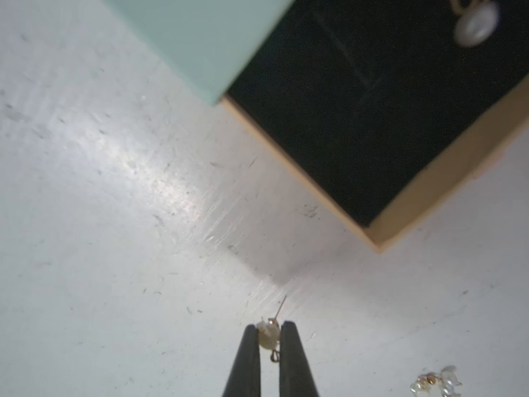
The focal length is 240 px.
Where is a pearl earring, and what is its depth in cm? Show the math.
Location: (444, 380)
Opposite edges: (410, 385), (460, 385)
Apparent size = 460 - 410 = 50 px
True size ≈ 3.7 cm
Depth = focal length * true size / apparent size = 240 * 3.7 / 50 = 17.8 cm
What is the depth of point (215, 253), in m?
0.119
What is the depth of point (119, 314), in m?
0.129
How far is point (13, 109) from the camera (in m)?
0.091
